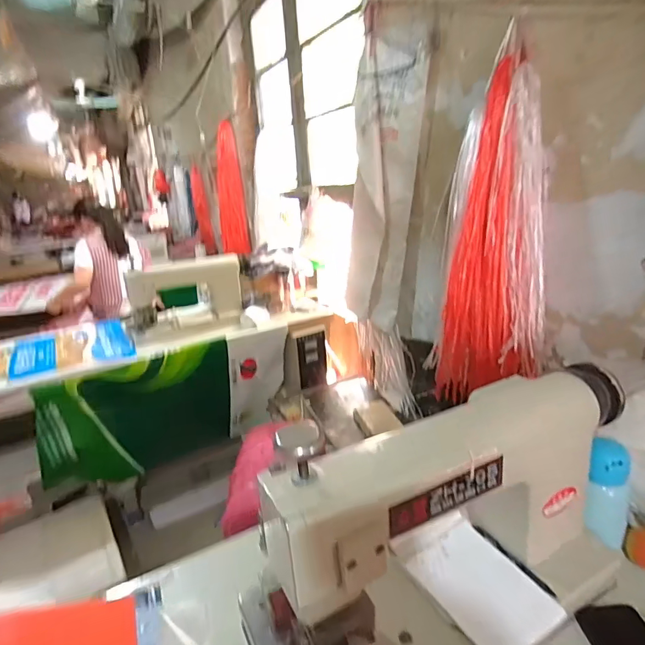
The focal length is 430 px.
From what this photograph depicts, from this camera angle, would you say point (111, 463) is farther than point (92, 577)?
Yes

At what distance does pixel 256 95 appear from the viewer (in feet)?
7.987

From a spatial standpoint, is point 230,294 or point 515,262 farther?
point 230,294

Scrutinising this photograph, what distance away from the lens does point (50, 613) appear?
59.4cm

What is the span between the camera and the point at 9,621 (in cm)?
56.8

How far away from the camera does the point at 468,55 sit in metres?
1.177

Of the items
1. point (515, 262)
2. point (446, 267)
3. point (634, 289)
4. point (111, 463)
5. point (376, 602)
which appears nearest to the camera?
point (376, 602)

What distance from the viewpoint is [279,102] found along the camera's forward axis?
225.6 cm

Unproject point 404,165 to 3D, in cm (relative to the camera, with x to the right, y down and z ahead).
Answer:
(26.7, -51.1, 140.4)

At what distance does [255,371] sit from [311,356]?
237mm

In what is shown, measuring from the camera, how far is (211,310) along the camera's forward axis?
1.787 metres

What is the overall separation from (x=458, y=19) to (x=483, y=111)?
1.069 feet

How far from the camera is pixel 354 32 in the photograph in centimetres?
169.0

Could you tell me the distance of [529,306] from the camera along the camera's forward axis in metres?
1.059

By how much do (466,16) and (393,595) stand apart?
4.385ft

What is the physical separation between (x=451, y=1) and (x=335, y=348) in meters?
1.462

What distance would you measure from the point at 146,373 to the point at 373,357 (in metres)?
0.868

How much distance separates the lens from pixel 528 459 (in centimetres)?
59.8

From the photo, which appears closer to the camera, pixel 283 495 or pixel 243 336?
pixel 283 495

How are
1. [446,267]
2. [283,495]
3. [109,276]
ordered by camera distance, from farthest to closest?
[109,276]
[446,267]
[283,495]

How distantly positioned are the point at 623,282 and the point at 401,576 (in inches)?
30.76

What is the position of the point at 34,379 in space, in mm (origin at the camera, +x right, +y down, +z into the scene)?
(-922, 182, 1384)

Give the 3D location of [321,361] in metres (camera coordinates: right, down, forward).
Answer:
(-0.004, 0.167, 1.844)
